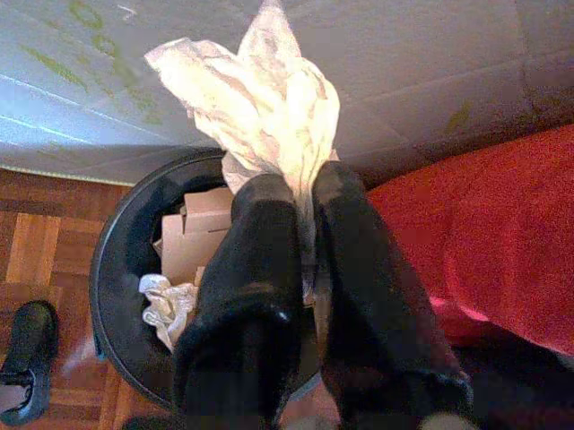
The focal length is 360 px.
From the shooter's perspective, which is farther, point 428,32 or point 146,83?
point 146,83

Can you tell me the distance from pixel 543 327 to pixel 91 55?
310 mm

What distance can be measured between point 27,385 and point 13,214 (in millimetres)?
291

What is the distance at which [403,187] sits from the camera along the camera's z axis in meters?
0.345

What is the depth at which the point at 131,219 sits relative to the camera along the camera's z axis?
436 mm

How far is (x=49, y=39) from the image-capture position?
0.215 m

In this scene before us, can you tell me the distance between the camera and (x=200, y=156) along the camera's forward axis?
1.355 ft

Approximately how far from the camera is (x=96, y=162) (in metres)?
0.524

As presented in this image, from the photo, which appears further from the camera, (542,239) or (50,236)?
(50,236)

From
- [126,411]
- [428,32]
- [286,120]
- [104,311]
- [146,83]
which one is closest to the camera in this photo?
[286,120]

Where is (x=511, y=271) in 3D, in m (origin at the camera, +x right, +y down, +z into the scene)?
(0.129, 0.035, 0.206)

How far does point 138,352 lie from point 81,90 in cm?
29.9

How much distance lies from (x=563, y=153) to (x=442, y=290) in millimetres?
122

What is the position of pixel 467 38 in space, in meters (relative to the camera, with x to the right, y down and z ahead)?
(0.095, -0.090, 0.190)

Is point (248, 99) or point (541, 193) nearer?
point (248, 99)

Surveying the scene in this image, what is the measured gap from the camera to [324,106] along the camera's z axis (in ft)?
0.304

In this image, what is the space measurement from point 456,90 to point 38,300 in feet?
2.334

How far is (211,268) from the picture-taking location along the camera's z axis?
0.210 feet

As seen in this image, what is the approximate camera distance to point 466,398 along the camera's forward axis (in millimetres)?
61

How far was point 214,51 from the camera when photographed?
0.288ft

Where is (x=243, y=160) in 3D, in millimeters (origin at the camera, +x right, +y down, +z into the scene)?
(-11, -13, 95)

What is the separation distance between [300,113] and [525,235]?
0.558ft

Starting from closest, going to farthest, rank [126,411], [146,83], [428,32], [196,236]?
[428,32], [146,83], [196,236], [126,411]
